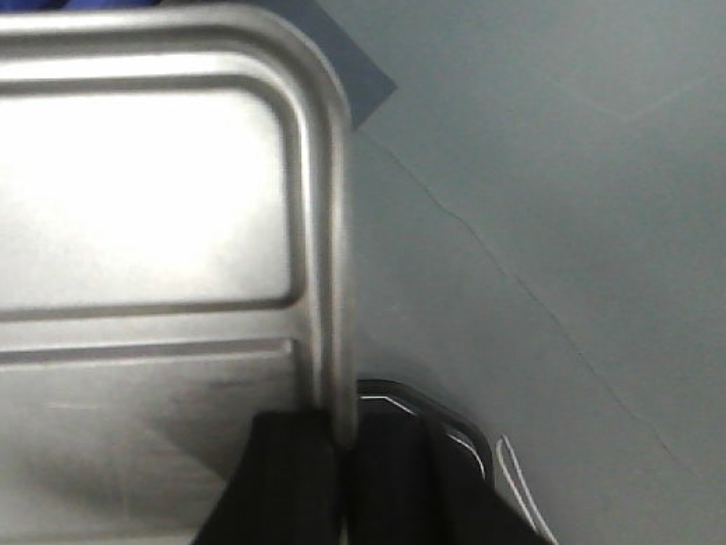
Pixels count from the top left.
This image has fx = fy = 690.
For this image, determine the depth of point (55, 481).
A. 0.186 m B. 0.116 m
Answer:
B.
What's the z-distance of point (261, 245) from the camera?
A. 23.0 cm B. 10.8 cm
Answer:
B.
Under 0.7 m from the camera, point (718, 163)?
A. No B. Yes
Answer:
A.
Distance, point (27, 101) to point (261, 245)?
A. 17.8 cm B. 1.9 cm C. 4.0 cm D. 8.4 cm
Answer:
C.
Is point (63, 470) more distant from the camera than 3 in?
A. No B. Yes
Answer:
B.
